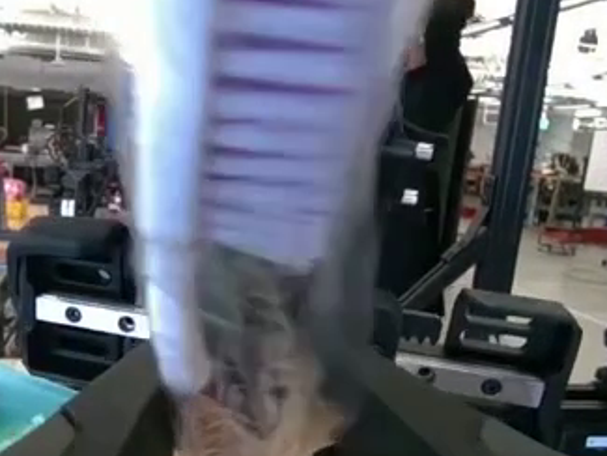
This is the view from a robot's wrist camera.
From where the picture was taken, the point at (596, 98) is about 527.9cm away.
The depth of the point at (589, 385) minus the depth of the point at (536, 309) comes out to 69.3cm.
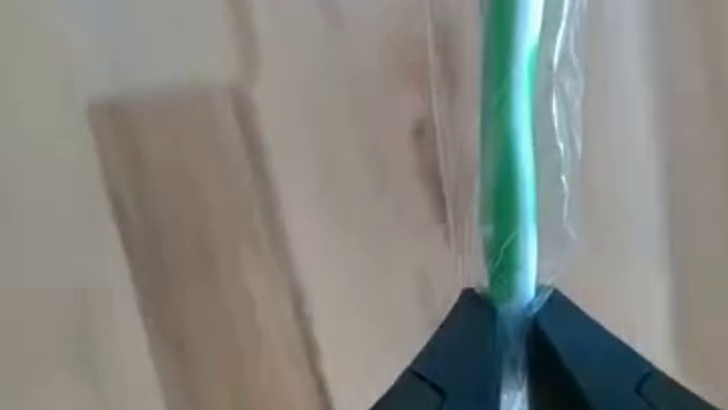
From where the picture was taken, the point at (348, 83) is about 15.2cm away.
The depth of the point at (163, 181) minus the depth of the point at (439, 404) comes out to 9.9cm.
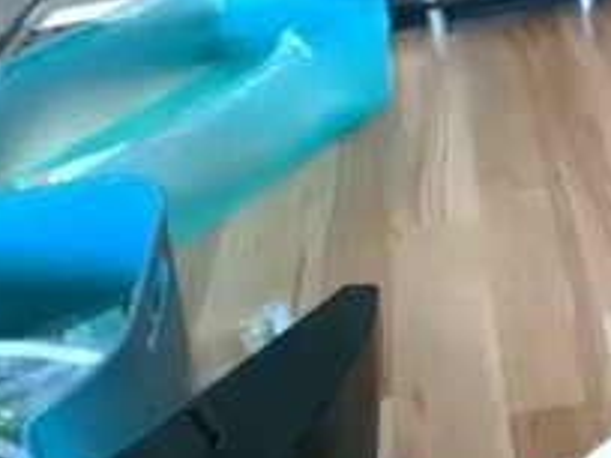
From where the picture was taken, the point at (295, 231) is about 50.7cm away.
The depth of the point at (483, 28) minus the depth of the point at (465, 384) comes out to 28.7cm.
